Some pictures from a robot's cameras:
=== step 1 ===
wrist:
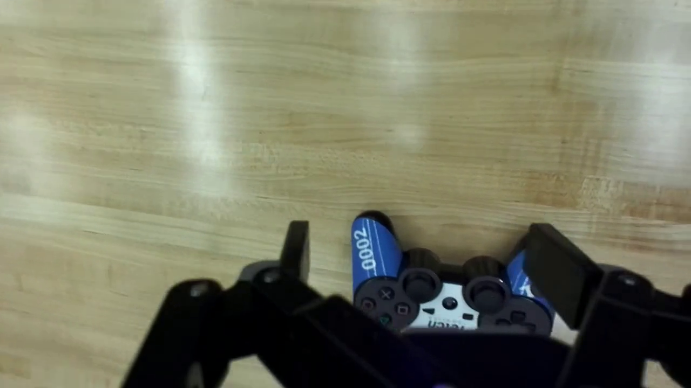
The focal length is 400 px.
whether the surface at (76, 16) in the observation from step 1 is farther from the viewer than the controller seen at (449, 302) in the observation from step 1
Yes.
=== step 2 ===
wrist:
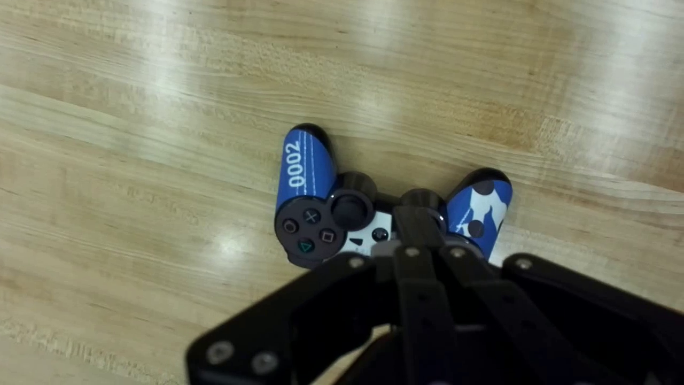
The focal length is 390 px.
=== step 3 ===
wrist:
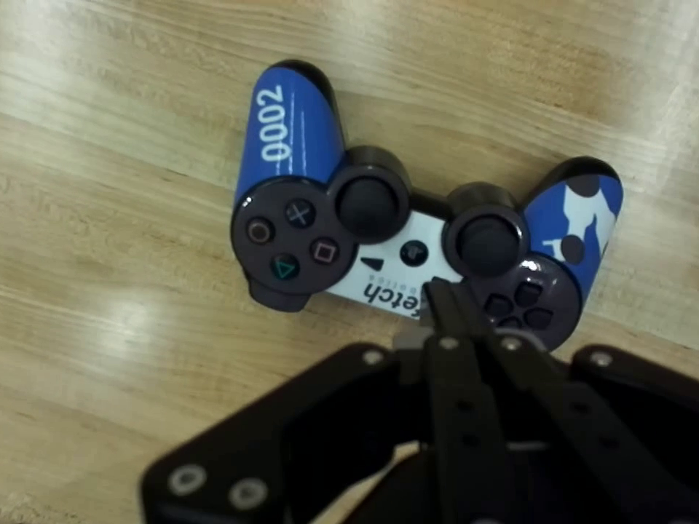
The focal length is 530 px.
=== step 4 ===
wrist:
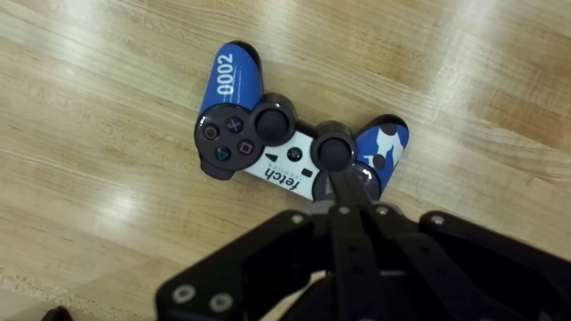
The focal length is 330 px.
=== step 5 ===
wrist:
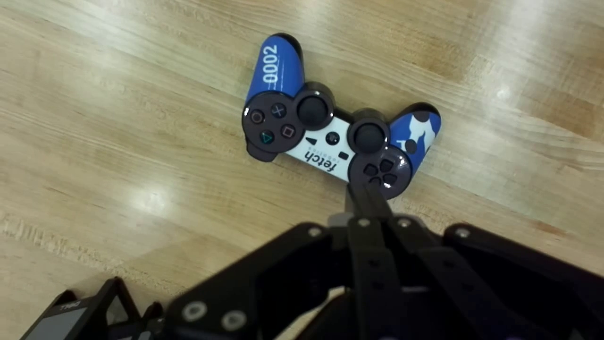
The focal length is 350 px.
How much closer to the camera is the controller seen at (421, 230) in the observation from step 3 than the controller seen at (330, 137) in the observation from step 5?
6.3 centimeters.
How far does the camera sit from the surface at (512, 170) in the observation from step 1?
29.5 centimeters.
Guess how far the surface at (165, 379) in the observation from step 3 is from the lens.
27.0 centimeters.
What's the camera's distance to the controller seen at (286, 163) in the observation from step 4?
23.0 centimeters.
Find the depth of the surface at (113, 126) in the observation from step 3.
23.6 centimeters.
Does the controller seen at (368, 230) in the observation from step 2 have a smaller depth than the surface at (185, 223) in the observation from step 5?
Yes.
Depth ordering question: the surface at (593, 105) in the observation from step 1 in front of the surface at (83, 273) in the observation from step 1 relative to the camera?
Yes.
